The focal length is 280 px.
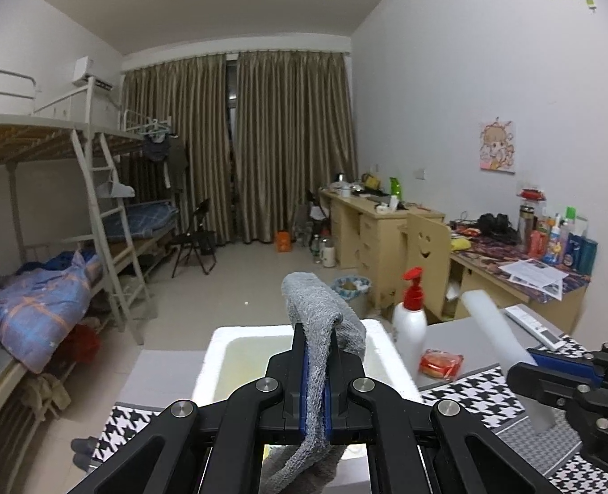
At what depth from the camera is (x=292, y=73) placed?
10.631 feet

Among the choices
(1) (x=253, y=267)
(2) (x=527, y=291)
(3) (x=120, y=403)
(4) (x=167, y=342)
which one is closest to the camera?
(3) (x=120, y=403)

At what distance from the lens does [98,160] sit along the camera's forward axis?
240.8 centimetres

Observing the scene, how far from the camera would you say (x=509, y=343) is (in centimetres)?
11.7

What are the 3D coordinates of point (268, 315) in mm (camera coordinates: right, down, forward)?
(-266, 508, 2007)

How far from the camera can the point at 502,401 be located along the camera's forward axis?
0.295 meters

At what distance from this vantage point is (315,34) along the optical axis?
3.116 m

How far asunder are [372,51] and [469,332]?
3.365 metres

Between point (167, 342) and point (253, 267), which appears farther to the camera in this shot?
point (253, 267)

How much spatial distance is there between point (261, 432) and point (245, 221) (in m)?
3.748

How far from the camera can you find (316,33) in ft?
10.213

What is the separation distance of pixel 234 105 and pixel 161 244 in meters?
2.102

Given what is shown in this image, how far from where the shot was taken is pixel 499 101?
1127 mm

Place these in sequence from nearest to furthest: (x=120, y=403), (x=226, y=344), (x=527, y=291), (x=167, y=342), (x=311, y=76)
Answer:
1. (x=226, y=344)
2. (x=120, y=403)
3. (x=527, y=291)
4. (x=167, y=342)
5. (x=311, y=76)

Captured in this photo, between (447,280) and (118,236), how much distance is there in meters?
2.935

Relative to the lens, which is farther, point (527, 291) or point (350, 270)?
point (350, 270)

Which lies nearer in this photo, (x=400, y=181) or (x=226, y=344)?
(x=226, y=344)

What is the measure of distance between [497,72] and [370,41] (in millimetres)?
2184

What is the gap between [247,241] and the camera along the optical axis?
3.783 m

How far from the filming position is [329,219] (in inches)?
123.96

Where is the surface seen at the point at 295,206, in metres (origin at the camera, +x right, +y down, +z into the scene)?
(-0.115, -0.544, 3.685)

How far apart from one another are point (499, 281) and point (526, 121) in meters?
0.968

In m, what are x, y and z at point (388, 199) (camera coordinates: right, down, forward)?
(0.753, -0.428, 2.351)
